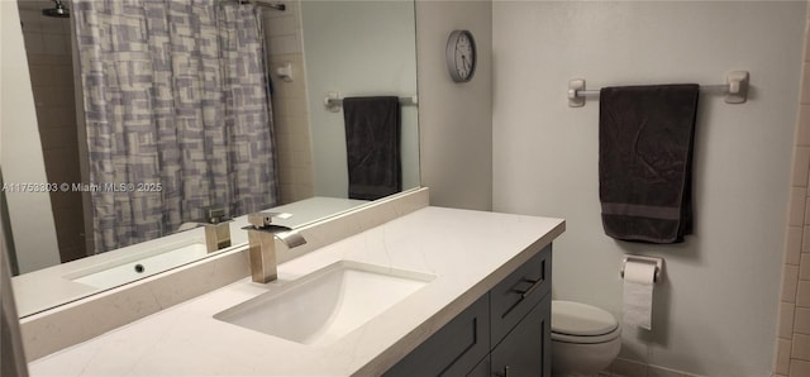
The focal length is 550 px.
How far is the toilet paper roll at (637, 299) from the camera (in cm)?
239.6
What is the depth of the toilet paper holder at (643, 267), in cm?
241.0
